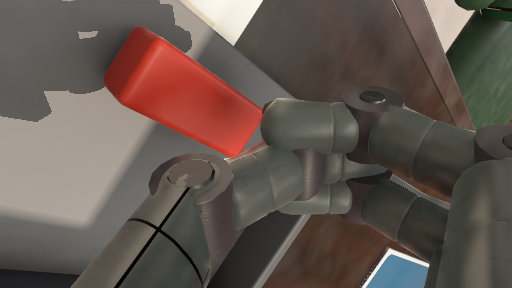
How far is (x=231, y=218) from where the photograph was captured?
0.084m

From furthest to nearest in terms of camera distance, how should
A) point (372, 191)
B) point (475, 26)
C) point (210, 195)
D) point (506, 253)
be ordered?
point (475, 26), point (372, 191), point (210, 195), point (506, 253)

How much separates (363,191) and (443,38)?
78.42 inches

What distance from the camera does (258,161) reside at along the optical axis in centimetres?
8.8

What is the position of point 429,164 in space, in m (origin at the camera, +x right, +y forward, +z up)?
(0.039, 0.078, -0.005)

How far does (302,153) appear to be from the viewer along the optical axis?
0.092m

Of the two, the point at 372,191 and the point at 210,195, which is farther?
the point at 372,191

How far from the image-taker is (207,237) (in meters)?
0.081

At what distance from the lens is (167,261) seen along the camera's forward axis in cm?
6.3

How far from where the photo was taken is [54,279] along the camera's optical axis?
143 millimetres

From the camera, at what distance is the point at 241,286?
0.648 feet

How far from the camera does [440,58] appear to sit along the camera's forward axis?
280 mm

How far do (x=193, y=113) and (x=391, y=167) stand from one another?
0.067 m

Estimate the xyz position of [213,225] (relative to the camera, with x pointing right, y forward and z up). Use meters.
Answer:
(-0.010, 0.080, -0.019)

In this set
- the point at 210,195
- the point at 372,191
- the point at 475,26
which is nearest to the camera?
the point at 210,195

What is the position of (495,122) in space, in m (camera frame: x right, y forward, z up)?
(0.727, 1.055, 0.065)

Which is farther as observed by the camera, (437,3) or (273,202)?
(437,3)

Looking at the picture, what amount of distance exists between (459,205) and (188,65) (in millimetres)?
84

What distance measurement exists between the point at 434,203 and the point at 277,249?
11.6 centimetres

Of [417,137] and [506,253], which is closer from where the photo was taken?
[506,253]

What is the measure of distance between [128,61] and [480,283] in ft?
0.338

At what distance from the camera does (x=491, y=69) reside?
85.9 cm

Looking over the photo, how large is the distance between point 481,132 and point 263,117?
0.050 m
